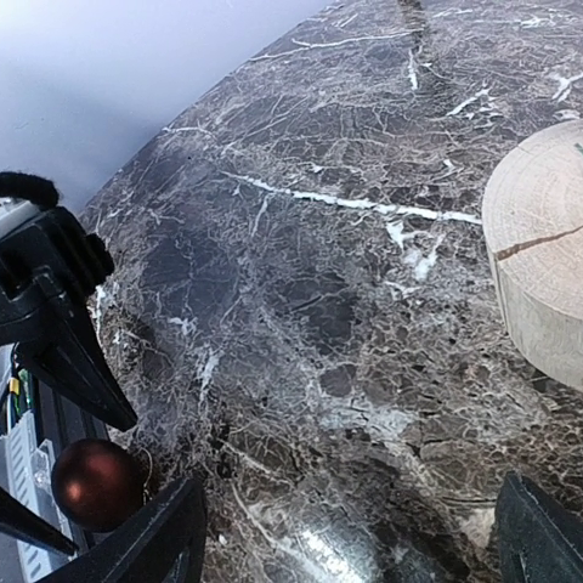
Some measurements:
Looking through the wrist camera, on which side of the gripper would you find the red bauble at (97, 480): right or left? Answer: Left.
Imagine wiping the image blank with a sideways stroke beginning at the right border. Does the red bauble at (97, 480) vanish ahead of the centre point? Answer: No.
